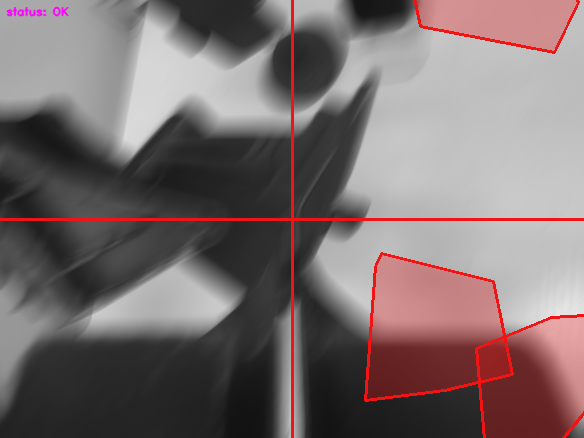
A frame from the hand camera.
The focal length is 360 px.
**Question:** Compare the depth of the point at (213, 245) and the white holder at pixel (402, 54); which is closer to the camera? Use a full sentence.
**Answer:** Of the point at (213, 245) and the white holder at pixel (402, 54), the shallower in depth is the point at (213, 245).

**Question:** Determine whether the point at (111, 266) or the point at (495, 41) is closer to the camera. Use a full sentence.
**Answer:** For the point at (111, 266) versus the point at (495, 41), closer to the camera is the point at (111, 266).

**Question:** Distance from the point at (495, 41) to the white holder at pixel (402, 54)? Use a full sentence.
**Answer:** The point at (495, 41) lies at a distance from the white holder at pixel (402, 54) of about 9.3cm.

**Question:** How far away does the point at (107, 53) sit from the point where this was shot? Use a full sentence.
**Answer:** In camera coordinates, the point at (107, 53) has a depth of 72.7cm.

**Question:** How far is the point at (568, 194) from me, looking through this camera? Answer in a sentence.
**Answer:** The distance between the camera and the point at (568, 194) comes out to 31.1cm.

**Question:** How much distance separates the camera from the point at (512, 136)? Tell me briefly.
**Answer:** Measured from the camera, the point at (512, 136) is 34.1cm away.

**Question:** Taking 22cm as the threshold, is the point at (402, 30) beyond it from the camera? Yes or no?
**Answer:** yes

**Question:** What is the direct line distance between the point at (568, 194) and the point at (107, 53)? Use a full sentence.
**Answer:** distance from the point at (568, 194) to the point at (107, 53) is roughly 82.0cm

